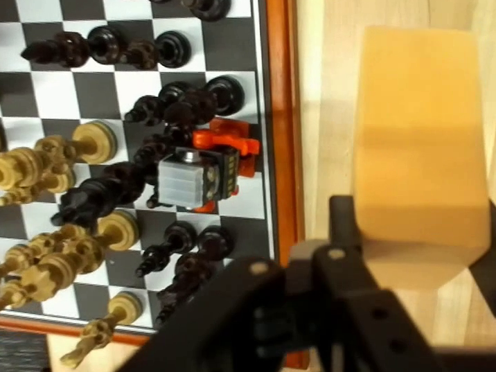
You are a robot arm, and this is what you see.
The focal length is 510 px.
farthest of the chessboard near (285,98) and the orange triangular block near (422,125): the chessboard
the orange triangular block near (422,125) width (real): 4 cm
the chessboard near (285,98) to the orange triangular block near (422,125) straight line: 24 cm
